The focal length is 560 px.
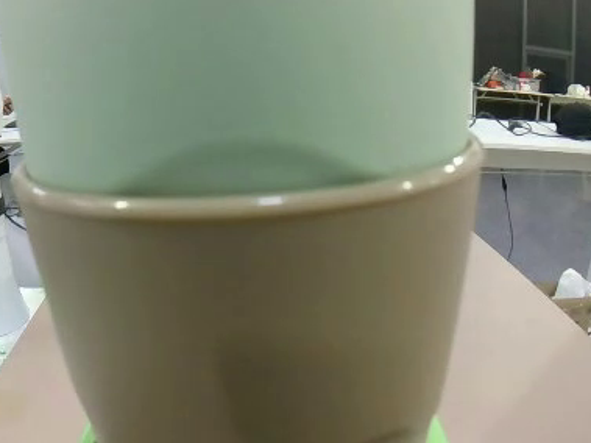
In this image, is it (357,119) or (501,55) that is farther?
(501,55)

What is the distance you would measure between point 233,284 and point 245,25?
0.03 meters

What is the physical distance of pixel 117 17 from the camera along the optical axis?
0.171 ft

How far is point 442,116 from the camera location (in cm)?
6.5

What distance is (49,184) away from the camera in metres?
0.06

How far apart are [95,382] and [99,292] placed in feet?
0.06

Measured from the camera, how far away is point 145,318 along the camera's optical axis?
62mm

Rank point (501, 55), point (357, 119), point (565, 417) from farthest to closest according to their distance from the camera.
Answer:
point (501, 55)
point (565, 417)
point (357, 119)

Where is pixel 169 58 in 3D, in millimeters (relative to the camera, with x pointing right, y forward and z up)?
(-12, 53, 16)

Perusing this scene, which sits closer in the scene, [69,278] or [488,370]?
[69,278]

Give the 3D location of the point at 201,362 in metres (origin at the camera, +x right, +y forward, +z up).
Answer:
(-0.011, 0.064, -0.017)

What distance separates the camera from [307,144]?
0.06 m

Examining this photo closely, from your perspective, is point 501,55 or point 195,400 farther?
point 501,55

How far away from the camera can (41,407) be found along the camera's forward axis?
1.358ft

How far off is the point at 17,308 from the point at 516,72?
268.02 inches

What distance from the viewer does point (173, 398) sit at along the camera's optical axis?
0.07 m

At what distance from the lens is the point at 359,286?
6.3cm

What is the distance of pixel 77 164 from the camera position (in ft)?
0.20

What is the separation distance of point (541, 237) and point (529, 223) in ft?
0.88

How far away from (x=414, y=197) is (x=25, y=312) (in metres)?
0.88

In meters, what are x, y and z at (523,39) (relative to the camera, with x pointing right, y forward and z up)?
(2.842, 6.274, 2.217)

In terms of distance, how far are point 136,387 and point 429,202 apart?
43mm

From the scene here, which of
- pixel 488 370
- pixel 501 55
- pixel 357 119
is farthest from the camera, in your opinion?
pixel 501 55
